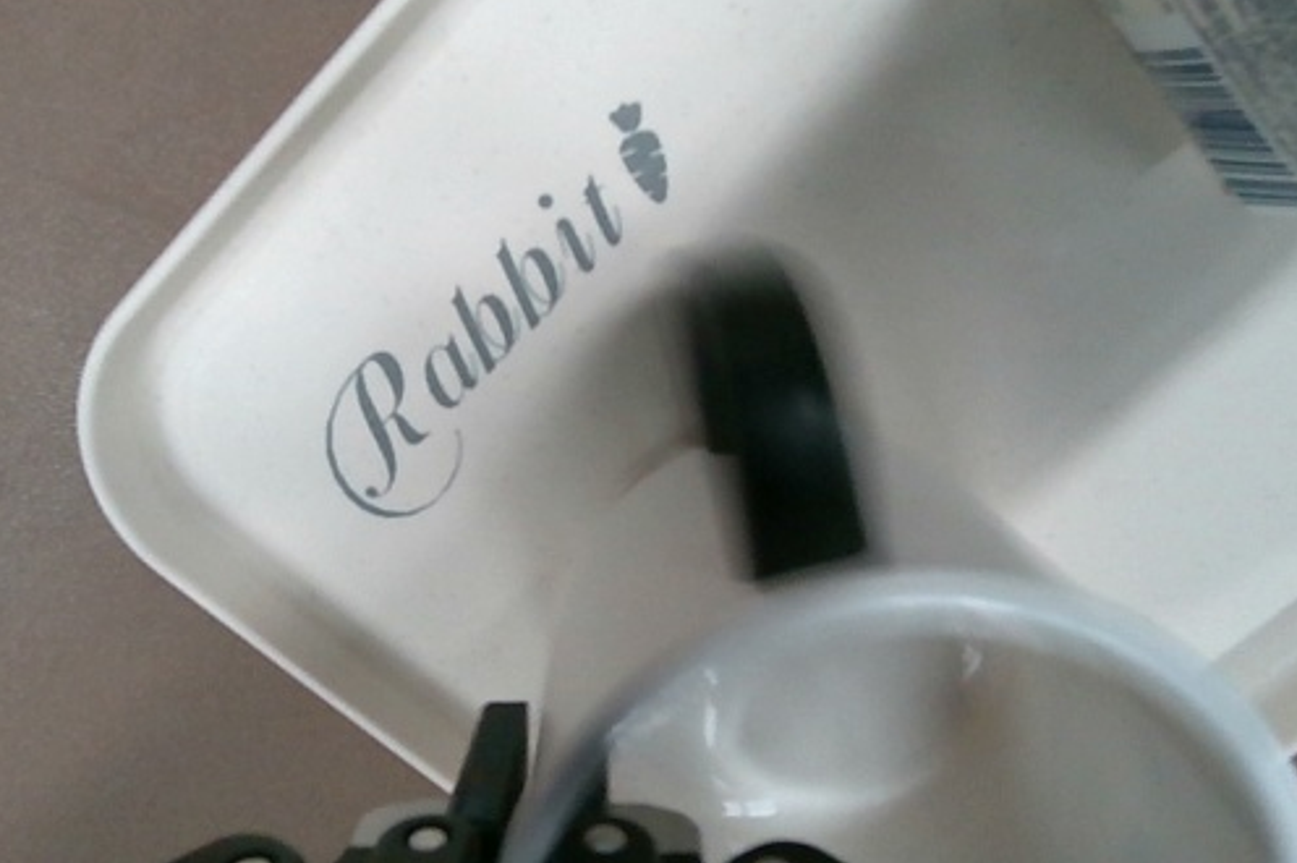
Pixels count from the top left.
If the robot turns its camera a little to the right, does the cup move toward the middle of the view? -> Yes
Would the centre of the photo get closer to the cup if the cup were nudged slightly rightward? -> No
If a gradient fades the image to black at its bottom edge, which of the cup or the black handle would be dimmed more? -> The cup
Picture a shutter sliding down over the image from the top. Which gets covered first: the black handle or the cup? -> The black handle
